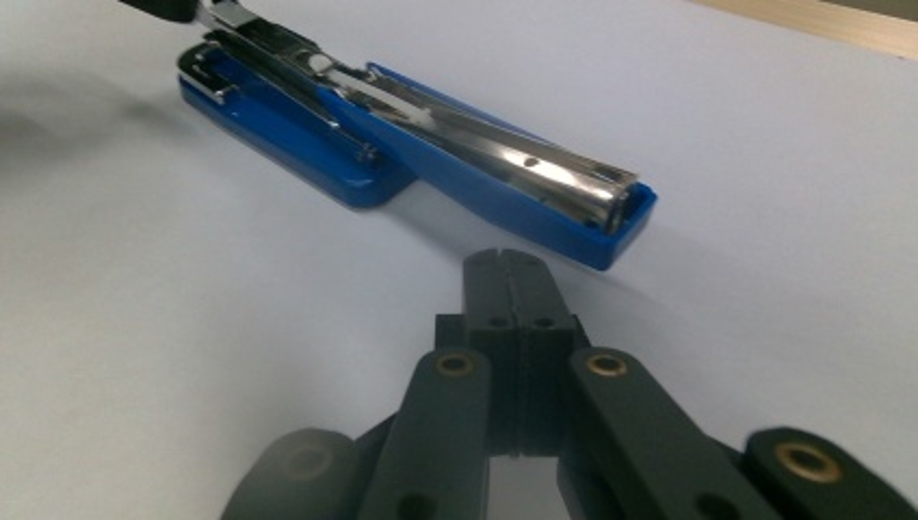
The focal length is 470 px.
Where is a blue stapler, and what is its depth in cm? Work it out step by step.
Location: (362, 128)
Opposite edges: (346, 201), (400, 76)
Size in the image = √((400 − 346)² + (201 − 76)²) = 136 px
Real size ≈ 4.7 cm
Distance from the camera = focal length × real size / size in the image = 470 × 4.7 / 136 = 16.2 cm
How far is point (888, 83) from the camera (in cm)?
20.6
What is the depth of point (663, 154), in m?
0.182
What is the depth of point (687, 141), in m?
0.186
